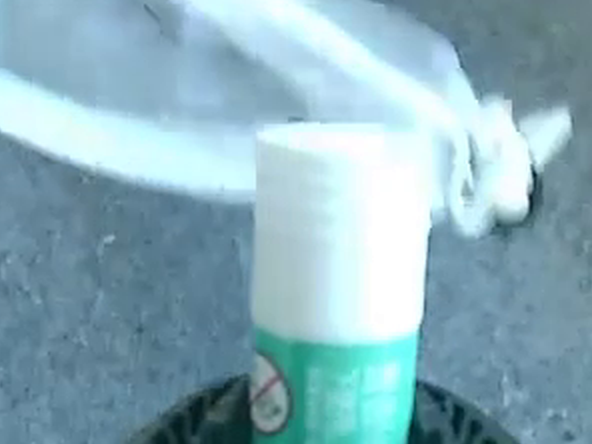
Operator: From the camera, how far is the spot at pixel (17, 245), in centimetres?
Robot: 34.1 centimetres.
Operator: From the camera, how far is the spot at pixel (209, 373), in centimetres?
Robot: 32.8 centimetres.
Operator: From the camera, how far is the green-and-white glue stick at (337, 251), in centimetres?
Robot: 10.4 centimetres.
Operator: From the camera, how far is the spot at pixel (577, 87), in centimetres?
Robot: 36.4 centimetres.
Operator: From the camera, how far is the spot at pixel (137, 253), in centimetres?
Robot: 34.0 centimetres.
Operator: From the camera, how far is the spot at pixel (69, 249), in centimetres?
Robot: 34.0 centimetres.
